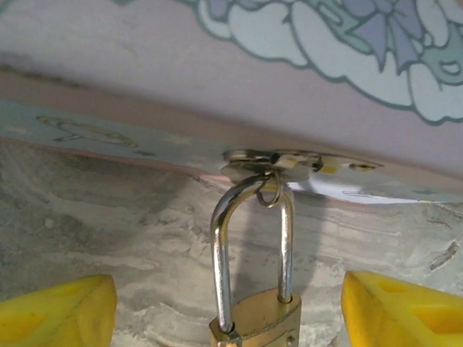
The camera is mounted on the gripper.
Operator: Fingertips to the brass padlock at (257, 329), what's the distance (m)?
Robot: 0.016 meters from the fingertips.
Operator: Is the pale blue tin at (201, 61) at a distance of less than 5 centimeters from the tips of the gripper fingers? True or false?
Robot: False.
